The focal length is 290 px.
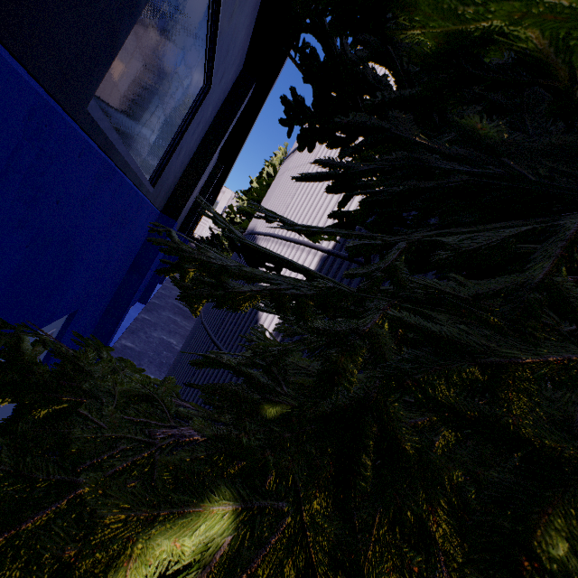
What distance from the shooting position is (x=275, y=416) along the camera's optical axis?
1.90m

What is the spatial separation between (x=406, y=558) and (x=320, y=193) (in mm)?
6459

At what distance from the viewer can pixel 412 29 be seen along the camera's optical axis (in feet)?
2.83

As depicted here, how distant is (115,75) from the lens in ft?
9.16

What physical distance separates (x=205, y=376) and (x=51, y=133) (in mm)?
5912

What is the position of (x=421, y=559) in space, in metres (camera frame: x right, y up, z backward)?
(0.63, -1.28, -1.37)

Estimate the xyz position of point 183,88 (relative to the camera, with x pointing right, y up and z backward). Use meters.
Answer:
(-1.80, 3.44, -4.95)

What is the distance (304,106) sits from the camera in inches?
105

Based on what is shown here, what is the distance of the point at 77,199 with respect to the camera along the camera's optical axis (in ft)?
10.2

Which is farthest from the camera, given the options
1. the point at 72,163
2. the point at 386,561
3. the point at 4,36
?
the point at 72,163

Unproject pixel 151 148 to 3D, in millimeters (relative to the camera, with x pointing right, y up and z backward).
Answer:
(-2392, 2439, -5020)

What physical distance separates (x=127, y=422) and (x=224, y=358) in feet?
3.36

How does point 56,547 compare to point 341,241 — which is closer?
point 56,547

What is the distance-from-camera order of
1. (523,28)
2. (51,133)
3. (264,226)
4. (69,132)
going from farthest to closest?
(264,226) → (69,132) → (51,133) → (523,28)

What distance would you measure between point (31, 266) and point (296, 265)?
2752 millimetres

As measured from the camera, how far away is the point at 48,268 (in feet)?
10.9

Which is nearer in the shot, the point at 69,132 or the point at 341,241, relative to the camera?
the point at 69,132

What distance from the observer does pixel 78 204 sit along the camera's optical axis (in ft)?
10.5

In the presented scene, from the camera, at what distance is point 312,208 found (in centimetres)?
678

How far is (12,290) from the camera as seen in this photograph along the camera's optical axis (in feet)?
9.27

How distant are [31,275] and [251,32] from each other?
7632 mm

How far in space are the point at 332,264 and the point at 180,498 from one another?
4935mm

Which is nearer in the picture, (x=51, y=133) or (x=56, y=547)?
(x=56, y=547)
